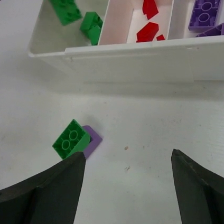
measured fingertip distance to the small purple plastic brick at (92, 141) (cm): 14.3
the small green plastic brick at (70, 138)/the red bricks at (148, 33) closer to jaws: small green plastic brick
